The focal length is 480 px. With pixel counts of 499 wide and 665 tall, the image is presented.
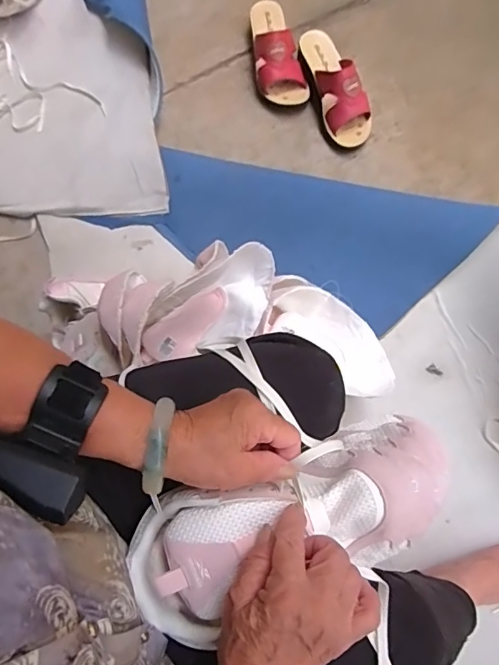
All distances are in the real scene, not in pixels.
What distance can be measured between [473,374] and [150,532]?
64.1 cm

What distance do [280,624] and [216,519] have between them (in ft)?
0.298

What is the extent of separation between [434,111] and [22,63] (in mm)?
778

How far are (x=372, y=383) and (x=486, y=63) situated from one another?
2.296 feet

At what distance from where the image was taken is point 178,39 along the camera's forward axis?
104.3 centimetres

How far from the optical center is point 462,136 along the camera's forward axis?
98.4 centimetres

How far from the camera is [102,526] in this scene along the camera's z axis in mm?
334

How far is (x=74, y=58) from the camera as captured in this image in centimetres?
98.9

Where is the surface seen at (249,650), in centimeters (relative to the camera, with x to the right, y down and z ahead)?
(0.0, 20.3, 27.2)

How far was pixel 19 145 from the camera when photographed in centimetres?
94.2

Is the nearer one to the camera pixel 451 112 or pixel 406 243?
pixel 406 243

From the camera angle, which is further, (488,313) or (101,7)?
(101,7)

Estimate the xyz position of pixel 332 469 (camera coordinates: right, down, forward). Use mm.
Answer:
(68, 120, 387)

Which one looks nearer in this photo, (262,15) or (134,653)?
(134,653)

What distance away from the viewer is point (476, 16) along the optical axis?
3.449 ft

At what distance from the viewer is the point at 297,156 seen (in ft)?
3.159

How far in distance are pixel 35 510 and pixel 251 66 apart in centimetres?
95.8

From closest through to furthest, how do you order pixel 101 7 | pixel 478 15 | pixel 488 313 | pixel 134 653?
pixel 134 653
pixel 488 313
pixel 101 7
pixel 478 15

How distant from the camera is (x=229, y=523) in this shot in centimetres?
34.0

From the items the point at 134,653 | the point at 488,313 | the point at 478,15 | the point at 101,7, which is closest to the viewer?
the point at 134,653

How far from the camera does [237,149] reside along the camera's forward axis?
0.969m

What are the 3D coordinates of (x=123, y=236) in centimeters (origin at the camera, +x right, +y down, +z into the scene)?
(-23.2, -15.7, 91.1)

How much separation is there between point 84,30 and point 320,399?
92.6cm
